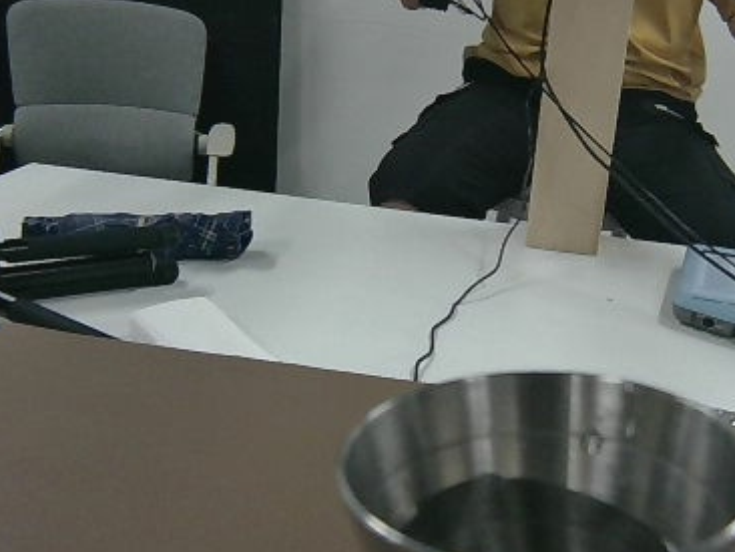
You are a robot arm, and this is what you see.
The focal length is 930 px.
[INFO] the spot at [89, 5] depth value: 2.19 m
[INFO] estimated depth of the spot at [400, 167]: 1.38 m
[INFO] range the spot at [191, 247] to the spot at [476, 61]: 0.78 m
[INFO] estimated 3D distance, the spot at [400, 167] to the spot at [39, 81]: 1.20 m
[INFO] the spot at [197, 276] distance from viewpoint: 1.04 m
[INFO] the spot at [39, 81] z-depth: 2.23 m
